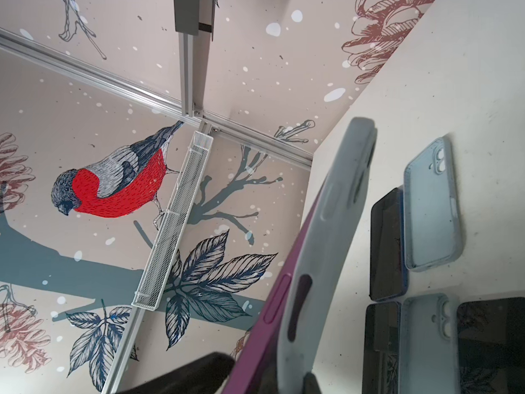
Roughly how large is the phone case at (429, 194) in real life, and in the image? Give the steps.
Actual size ≈ 15.4 cm
Edges: (426, 148), (434, 266)
Apparent size = sqrt((434 - 426)^2 + (266 - 148)^2) = 118 px
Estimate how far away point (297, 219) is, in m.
0.929
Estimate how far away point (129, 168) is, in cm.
80.3
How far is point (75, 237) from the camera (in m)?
0.721
